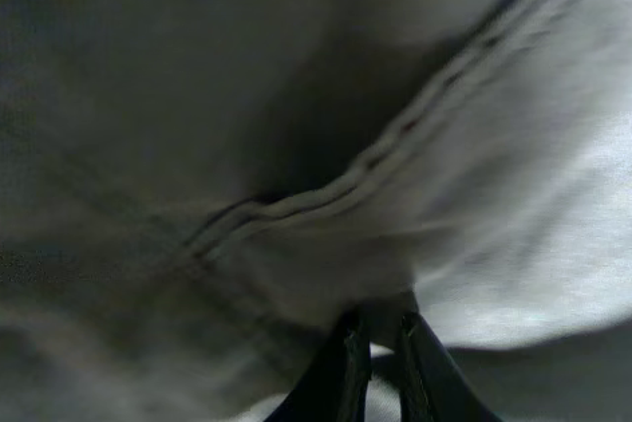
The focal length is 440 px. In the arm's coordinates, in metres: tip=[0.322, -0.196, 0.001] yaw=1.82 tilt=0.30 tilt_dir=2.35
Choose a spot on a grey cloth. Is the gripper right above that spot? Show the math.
Grey cloth: pixel (568, 193)
Where the gripper would land: (368, 312)
Error right in the picture ≈ 0.047 m
Error up in the picture ≈ 0.028 m
Picture right, in the arm's axes = (cos(yaw), sin(yaw)) = (cos(1.82), sin(1.82)) = (-0.247, 0.969)
Picture up, in the arm's axes = (-sin(yaw), cos(yaw)) = (-0.969, -0.247)
Move = error right * picture right + error up * picture up = 0.047 * (-0.247, 0.969) + 0.028 * (-0.969, -0.247) = (-0.039, 0.039) m
New position = tip + move = (0.322, -0.196) + (-0.039, 0.039) = (0.283, -0.157) m
Length of the move = sqrt((-0.039)^2 + 0.039^2) = 0.055 m
Lined up (within 0.02 m)? 0.055 >= 0.02, so no
